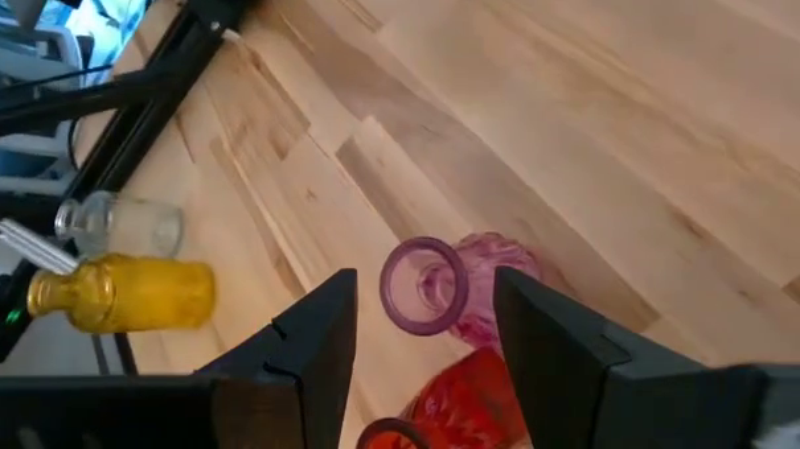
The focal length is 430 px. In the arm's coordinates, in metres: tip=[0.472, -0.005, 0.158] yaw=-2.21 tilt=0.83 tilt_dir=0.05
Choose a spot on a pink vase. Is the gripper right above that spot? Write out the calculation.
Pink vase: pixel (438, 276)
Where the gripper would land: (569, 305)
Gap right in the picture ≈ -0.025 m
Gap up in the picture ≈ 0.009 m
Picture right, in the arm's axes = (cos(yaw), sin(yaw)) = (cos(-2.21), sin(-2.21)) = (-0.597, -0.803)
Picture up, in the arm's axes = (-sin(yaw), cos(yaw)) = (0.803, -0.597)
Move = gap right × picture right + gap up × picture up = -0.025 × (-0.597, -0.803) + 0.009 × (0.803, -0.597) = (0.022, 0.015) m
Target = tip + move = (0.472, -0.005) + (0.022, 0.015) = (0.494, 0.010) m
Distance to move = √(0.022² + 0.015²) = 0.027 m
Lined up (within 0.02 m)? 0.027 ≥ 0.02, so no
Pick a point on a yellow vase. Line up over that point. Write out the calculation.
Yellow vase: pixel (127, 295)
Where the gripper would land: (569, 305)
Gap right in the picture ≈ -0.308 m
Gap up in the picture ≈ 0.009 m
Picture right, in the arm's axes = (cos(yaw), sin(yaw)) = (cos(-2.21), sin(-2.21)) = (-0.597, -0.803)
Picture up, in the arm's axes = (-sin(yaw), cos(yaw)) = (0.803, -0.597)
Move = gap right × picture right + gap up × picture up = -0.308 × (-0.597, -0.803) + 0.009 × (0.803, -0.597) = (0.191, 0.242) m
Target = tip + move = (0.472, -0.005) + (0.191, 0.242) = (0.663, 0.237) m
Distance to move = √(0.191² + 0.242²) = 0.308 m
Lined up already (within 0.02 m)? 0.308 ≥ 0.02, so no
